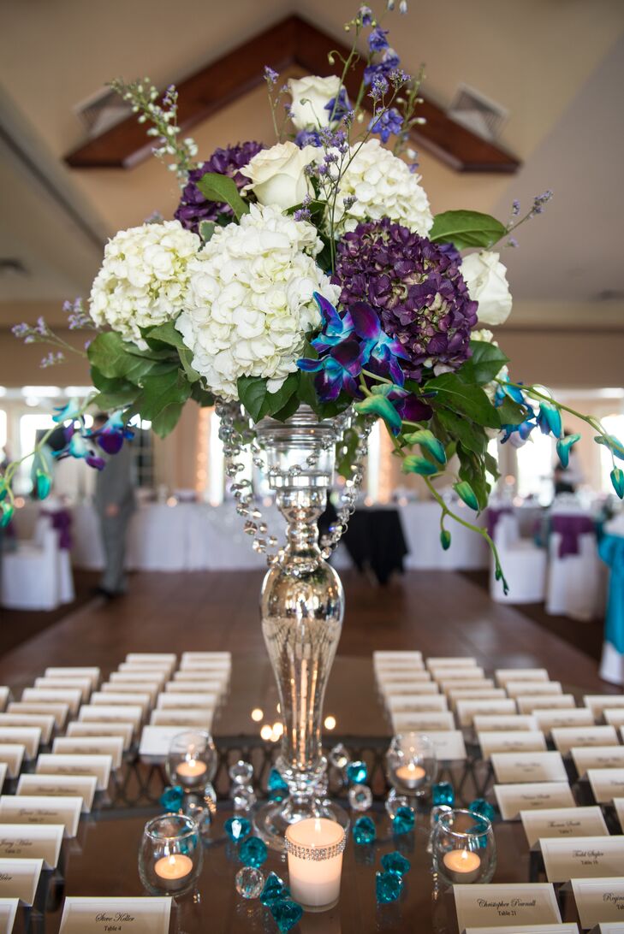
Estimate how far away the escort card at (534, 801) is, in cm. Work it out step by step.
Opposite edges: (496, 803), (574, 799)
Real size ≈ 10.8 cm
Apparent size = √((574 − 496)² + (803 − 799)²) = 78 px
Focal length ≈ 670 px
Depth = focal length × real size / apparent size = 670 × 10.8 / 78 = 92.8 cm
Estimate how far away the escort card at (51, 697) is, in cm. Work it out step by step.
Opposite edges: (24, 689), (80, 704)
Real size ≈ 10.9 cm
Apparent size = √((80 − 24)² + (704 − 689)²) = 58 px
Depth = focal length × real size / apparent size = 670 × 10.9 / 58 = 125.9 cm
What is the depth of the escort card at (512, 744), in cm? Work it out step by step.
Opposite edges: (479, 746), (544, 737)
Real size ≈ 10.5 cm
Apparent size = √((544 − 479)² + (746 − 737)²) = 66 px
Depth = focal length × real size / apparent size = 670 × 10.5 / 66 = 106.6 cm
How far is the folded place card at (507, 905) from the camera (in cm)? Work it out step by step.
Opposite edges: (455, 910), (556, 899)
Real size ≈ 10.5 cm
Apparent size = √((556 − 455)² + (910 − 899)²) = 102 px
Depth = focal length × real size / apparent size = 670 × 10.5 / 102 = 69.0 cm
